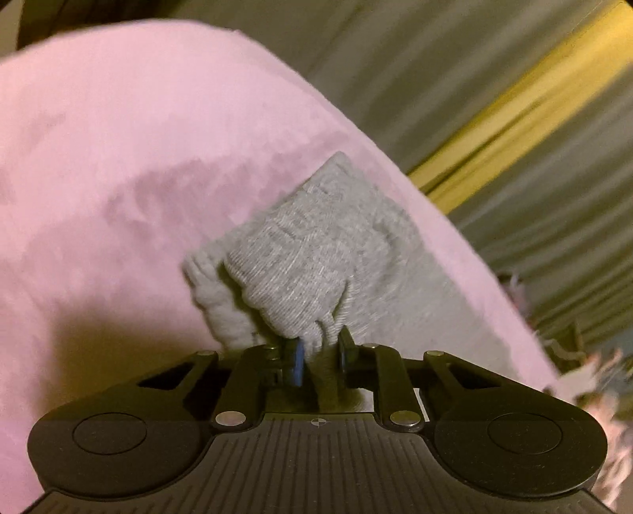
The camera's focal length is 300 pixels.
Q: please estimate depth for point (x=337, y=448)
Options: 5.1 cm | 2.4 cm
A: 5.1 cm
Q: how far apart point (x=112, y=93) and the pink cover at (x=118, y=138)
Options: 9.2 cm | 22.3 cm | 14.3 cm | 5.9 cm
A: 5.9 cm
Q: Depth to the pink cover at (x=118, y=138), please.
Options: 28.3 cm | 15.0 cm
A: 15.0 cm
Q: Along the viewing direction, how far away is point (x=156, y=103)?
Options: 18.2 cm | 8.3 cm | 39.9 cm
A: 18.2 cm
